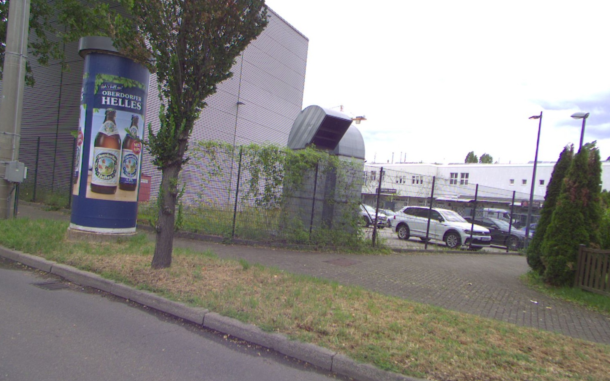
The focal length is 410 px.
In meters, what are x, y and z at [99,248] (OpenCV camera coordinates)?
(-4.11, 1.10, 7.91)

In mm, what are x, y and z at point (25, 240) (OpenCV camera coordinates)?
(-5614, 968, 7892)

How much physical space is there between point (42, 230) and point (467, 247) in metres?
14.7

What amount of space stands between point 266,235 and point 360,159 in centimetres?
436

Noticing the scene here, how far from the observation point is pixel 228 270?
7026mm

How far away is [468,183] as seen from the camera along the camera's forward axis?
242 ft

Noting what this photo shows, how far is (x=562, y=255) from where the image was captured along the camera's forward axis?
31.8 feet

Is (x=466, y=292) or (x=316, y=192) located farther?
(x=316, y=192)

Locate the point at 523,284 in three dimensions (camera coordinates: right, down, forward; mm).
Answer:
(5466, 2283, 10312)

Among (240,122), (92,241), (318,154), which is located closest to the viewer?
(92,241)

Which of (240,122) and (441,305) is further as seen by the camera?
(240,122)

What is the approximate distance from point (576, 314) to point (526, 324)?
1803mm

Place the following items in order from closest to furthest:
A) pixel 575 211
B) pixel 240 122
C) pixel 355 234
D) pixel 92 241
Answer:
1. pixel 92 241
2. pixel 575 211
3. pixel 355 234
4. pixel 240 122

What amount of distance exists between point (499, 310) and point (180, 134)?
607 cm

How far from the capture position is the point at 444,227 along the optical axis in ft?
58.1

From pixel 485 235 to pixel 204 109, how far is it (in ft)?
45.7

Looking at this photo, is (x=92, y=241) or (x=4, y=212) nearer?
(x=92, y=241)

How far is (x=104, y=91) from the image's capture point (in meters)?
8.43

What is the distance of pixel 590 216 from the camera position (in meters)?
9.77

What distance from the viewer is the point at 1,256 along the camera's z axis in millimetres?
7382

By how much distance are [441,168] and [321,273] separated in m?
75.0

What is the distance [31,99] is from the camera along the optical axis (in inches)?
856

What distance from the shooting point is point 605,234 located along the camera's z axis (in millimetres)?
10367
